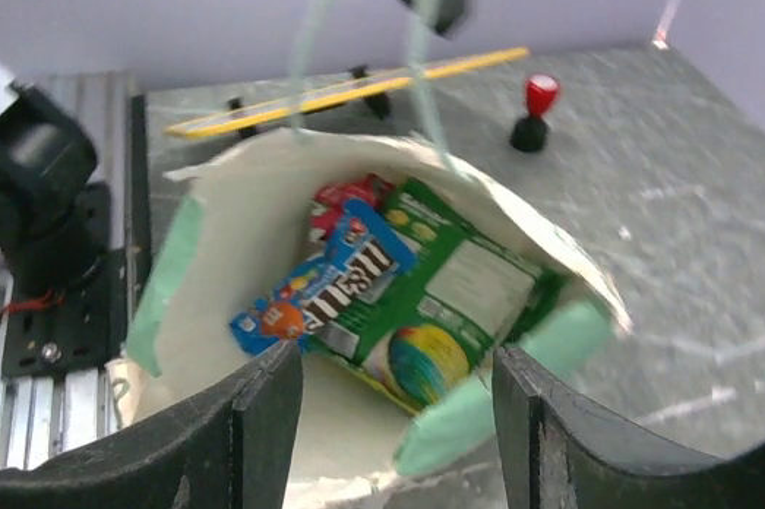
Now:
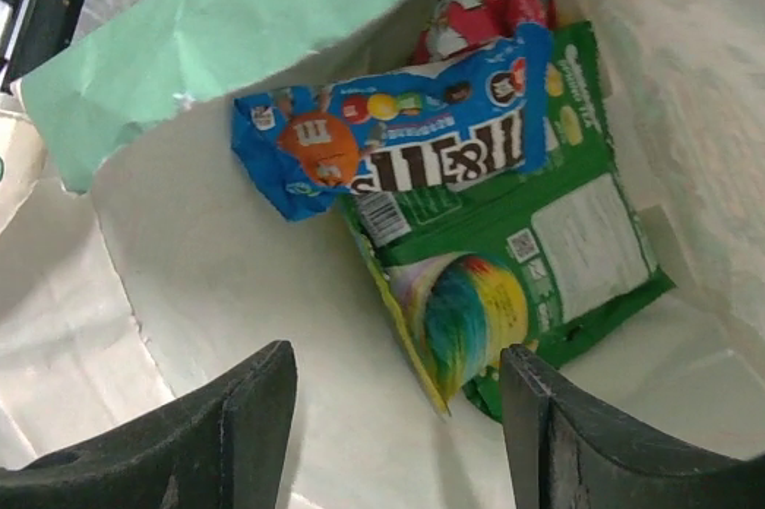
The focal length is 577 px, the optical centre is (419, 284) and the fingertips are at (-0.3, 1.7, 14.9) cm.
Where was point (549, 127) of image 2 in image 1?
[408, 239]
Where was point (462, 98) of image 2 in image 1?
[333, 253]
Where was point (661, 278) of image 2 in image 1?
[553, 276]
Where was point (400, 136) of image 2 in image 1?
[313, 290]
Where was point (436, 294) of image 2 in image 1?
[393, 362]
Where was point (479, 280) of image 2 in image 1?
[413, 339]
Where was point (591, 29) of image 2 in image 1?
[417, 179]
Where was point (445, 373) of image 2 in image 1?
[426, 404]
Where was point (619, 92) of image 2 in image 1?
[448, 197]
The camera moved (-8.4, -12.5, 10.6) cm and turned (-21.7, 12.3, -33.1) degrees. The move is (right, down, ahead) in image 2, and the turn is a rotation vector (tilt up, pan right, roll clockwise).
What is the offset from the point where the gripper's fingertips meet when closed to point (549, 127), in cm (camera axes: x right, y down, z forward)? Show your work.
Same point in image 1: (408, 239)
Lens distortion: small
With the camera's turn undone = (408, 239) rotated by (21.7, -12.3, 33.1) degrees = (378, -27)
Parallax in x = 378 - 549 = -171 px
Pixels from centre = 378 - 419 = -41 px
Depth = (focal length · move right - pixels from centre · move ahead) / parallax = (577 · (-8.4) - (-41) · 10.6) / (-171) = (-4846.8 - (-434.6)) / (-171) = -4412.2 / (-171) = 25.8 cm
Right of the camera = (x - centre x) · depth / focal length = (549 - 419) · 25.8 / 577 = 5.8 cm
Down from the camera = (y - centre y) · depth / focal length = (127 - 284) · 25.8 / 577 = -7.0 cm
Offset = (right, down, depth) - fingertips = (5.8, -7.0, 25.8) - (-0.3, 1.7, 14.9) = (6.1, -8.7, 10.9) cm
Between the fingers? no
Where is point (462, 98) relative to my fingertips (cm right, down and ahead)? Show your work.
Same point in image 1: (333, 253)
Lens distortion: small
With the camera's turn undone = (333, 253) rotated by (21.7, -12.3, 33.1) degrees = (294, -70)
Parallax in x = 294 - 462 = -168 px
Pixels from centre = 294 - 419 = -125 px
Depth = (focal length · move right - pixels from centre · move ahead) / parallax = (577 · (-8.4) - (-125) · 10.6) / (-168) = (-4846.8 - (-1325)) / (-168) = -3521.8 / (-168) = 21.0 cm
Right of the camera = (x - centre x) · depth / focal length = (462 - 419) · 21.0 / 577 = 1.6 cm
Down from the camera = (y - centre y) · depth / focal length = (98 - 284) · 21.0 / 577 = -6.8 cm
Offset = (right, down, depth) - fingertips = (1.6, -6.8, 21.0) - (-0.3, 1.7, 14.9) = (1.9, -8.5, 6.1) cm
Between the fingers? no
